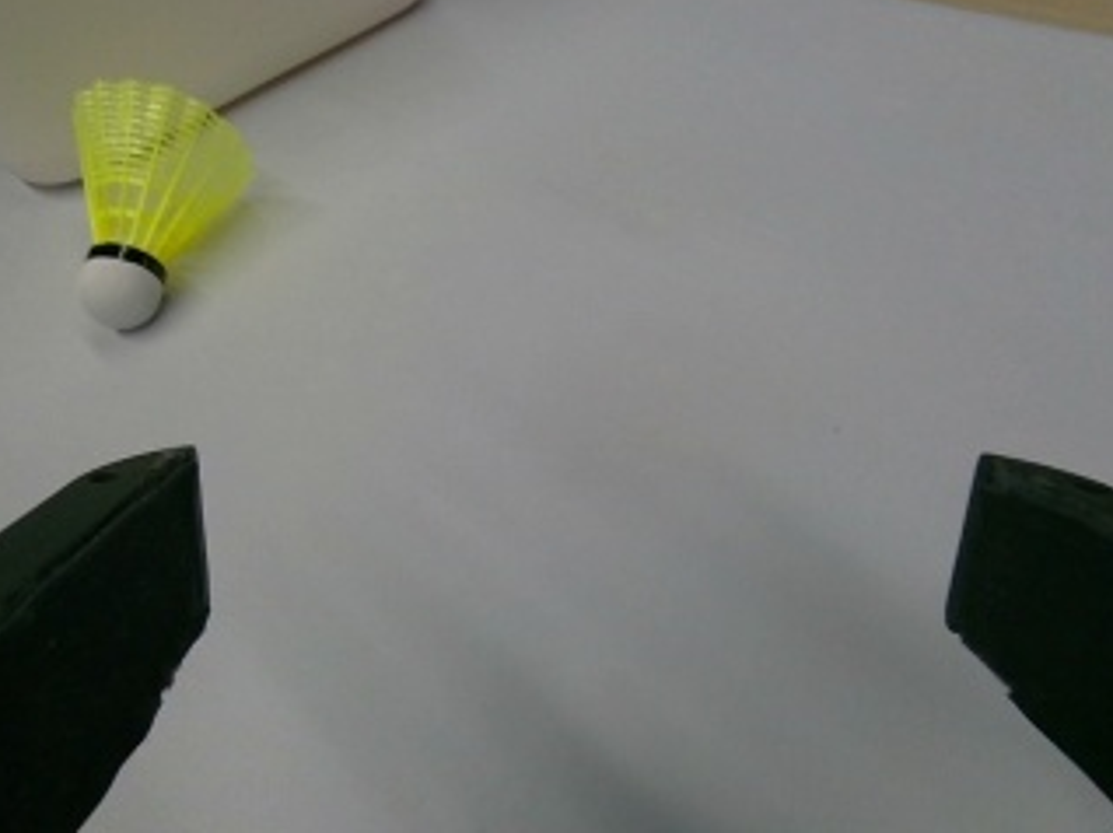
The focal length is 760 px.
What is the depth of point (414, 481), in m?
0.211
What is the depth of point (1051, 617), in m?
0.077
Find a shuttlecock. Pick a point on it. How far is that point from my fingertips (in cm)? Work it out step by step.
Where the fingertips would meet: pixel (559, 457), depth ≈ 11.2 cm
Shuttlecock: pixel (145, 190), depth ≈ 26.5 cm
Forward = object depth − fingertip depth = 26.5 − 11.2 = 15.3 cm
Right of the fingertips ≈ -13.3 cm
Down from the fingertips ≈ -8.4 cm
Distance = √(forward² + right² + down²) = √(15.3² + (-13.3)² + (-8.4)²) = 21.9 cm
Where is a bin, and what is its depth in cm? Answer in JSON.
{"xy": [113, 47], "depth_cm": 31.4}
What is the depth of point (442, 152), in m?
0.319
